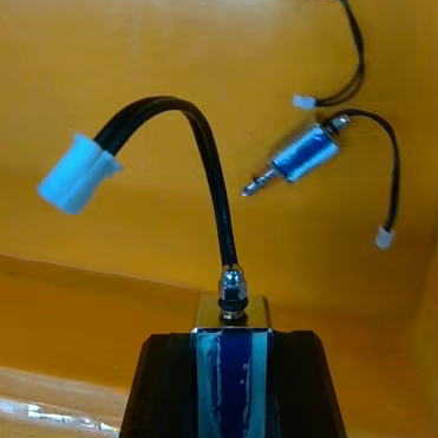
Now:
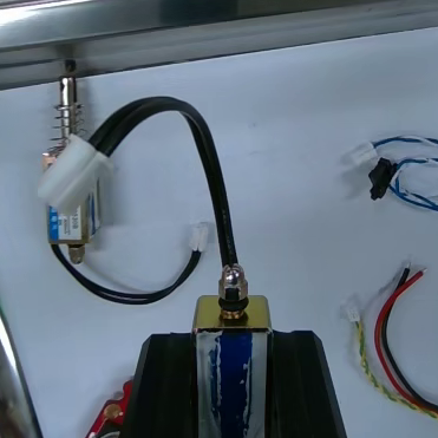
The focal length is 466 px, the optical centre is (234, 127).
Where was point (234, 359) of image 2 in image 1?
moved
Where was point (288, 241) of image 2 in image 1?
out of view
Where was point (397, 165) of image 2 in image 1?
out of view
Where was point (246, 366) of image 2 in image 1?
moved
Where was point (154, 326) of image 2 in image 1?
out of view
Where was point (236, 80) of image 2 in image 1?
out of view
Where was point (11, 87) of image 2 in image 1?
out of view
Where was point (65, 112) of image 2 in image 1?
out of view
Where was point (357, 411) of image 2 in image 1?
out of view
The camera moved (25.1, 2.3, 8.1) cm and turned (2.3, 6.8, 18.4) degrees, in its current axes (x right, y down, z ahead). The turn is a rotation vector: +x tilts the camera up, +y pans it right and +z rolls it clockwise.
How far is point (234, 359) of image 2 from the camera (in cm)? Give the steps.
In image 1: it moved, so can't triangulate
Estimated depth ≈ 9.3 cm
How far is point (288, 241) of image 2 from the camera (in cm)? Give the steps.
In image 1: out of view, so can't triangulate
Estimated depth ≈ 17.1 cm
